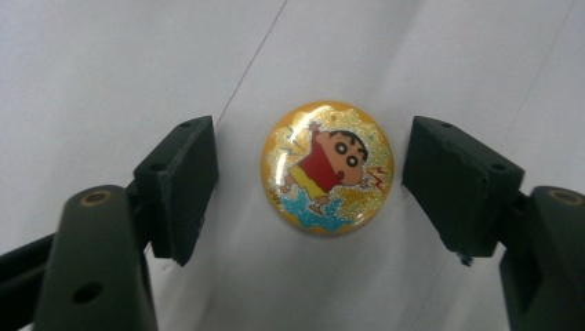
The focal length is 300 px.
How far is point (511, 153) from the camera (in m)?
0.11
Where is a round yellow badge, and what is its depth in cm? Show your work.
Location: (327, 167)
Endpoints: (280, 120), (374, 214)
Size in pixels = sqrt((374 - 280)**2 + (214 - 120)**2) = 133 px
True size ~ 4.4 cm
Distance = focal length * true size / size in pixels = 300 * 4.4 / 133 = 9.9 cm
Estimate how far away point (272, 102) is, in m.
0.10
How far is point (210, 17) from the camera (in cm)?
10.6
